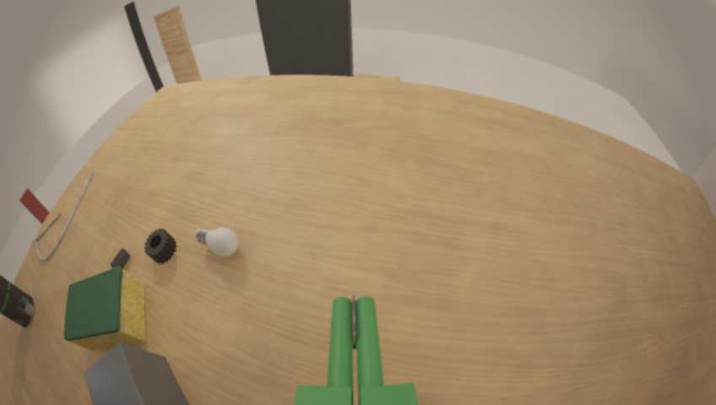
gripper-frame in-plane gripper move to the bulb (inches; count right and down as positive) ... -4, 0
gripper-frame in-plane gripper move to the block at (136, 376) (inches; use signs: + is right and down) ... -6, 1
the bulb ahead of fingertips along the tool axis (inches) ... 2
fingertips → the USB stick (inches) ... 10
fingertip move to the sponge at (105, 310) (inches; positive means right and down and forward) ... -8, 1, -1
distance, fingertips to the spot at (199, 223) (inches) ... 8
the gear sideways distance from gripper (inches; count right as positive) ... -7
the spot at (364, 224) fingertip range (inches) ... 4
